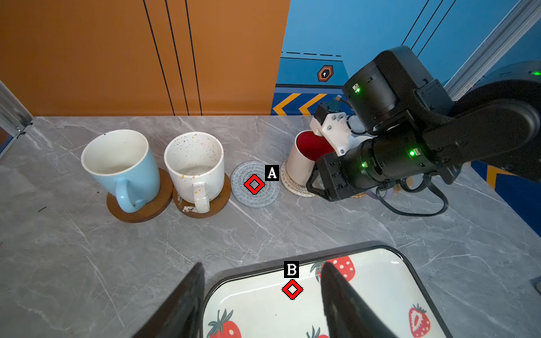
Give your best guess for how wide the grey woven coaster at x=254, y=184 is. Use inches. 4.0 inches
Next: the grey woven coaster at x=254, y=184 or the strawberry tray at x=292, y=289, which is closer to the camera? the strawberry tray
